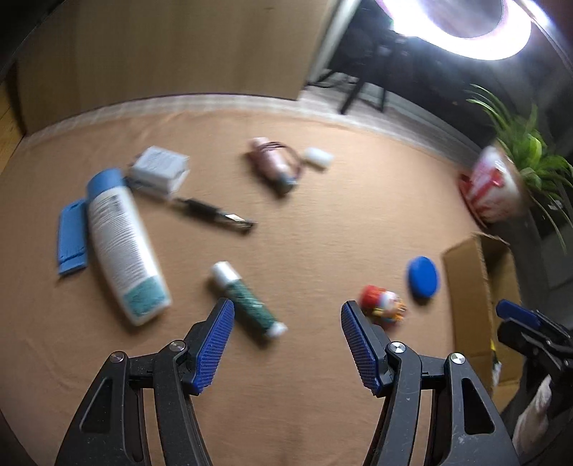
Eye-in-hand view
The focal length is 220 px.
1. What is the distance between the camera and the white lotion bottle located at <122, 247>?
The depth is 14.0 cm.
2. Range to pixel <237, 341>?
It's roughly 16.4 cm from the lens.
3. Please compare the green glue stick located at <247, 301> and pixel <417, 94> and say which is nearer to the camera.
The green glue stick located at <247, 301>, it seems.
4. Estimate depth: the white case located at <319, 157>.
It's 25.9 cm away.
5. The small white packet located at <159, 169> — depth?
The depth is 17.9 cm.
6. how about pixel <208, 101>, is it farther than 50 cm from the camera
no
7. Is pixel <359, 217> set back farther from the camera than pixel <193, 171>?
yes
8. Report the point-to-point distance between the white lotion bottle located at <122, 247> and the white case located at <319, 157>.
I'd say 23.6 cm.
